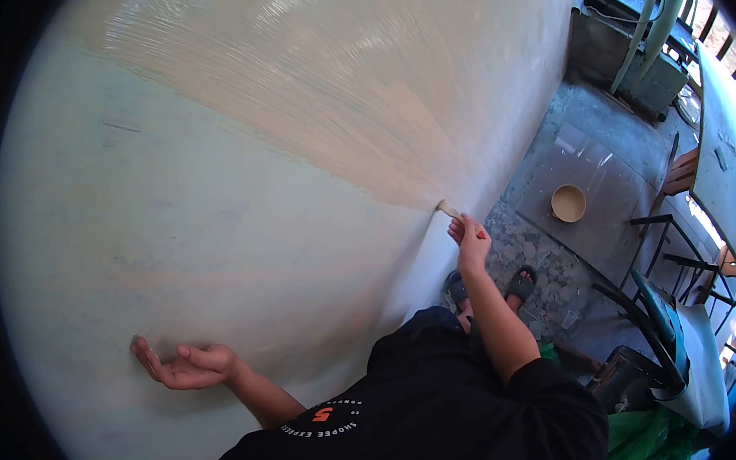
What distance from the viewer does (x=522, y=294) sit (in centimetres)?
110.4

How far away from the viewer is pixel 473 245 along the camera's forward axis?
49.8cm

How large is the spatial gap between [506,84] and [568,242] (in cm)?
100.1

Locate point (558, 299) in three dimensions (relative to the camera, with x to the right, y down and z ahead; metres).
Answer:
(1.004, 0.381, 1.059)

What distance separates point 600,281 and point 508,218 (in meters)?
0.662

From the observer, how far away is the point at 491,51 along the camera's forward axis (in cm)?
36.5

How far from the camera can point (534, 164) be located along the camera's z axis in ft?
3.777

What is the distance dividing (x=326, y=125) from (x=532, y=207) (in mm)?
1280

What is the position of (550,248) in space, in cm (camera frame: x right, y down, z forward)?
(95.0, 10.1, 109.9)

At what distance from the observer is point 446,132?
0.426 meters

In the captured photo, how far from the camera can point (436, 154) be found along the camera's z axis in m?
0.447

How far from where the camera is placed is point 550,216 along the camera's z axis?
1096 millimetres

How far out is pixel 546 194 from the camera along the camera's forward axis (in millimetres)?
1121

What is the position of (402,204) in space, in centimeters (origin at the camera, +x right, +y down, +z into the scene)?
(6.3, -4.5, 46.3)

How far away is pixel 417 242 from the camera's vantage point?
0.648 m
